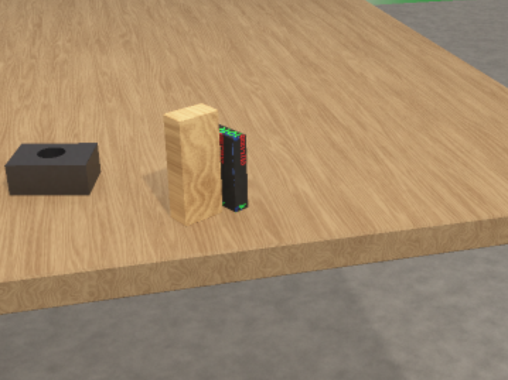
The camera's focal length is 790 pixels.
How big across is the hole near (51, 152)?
About 1.0 inches.
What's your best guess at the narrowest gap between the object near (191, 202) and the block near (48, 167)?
About 3.4 inches.
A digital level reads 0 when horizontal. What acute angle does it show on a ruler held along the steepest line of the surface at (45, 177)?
About 90 degrees.
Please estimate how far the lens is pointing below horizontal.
About 25 degrees.
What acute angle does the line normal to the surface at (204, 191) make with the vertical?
About 90 degrees.
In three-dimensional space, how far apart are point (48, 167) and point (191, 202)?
About 5.4 inches.
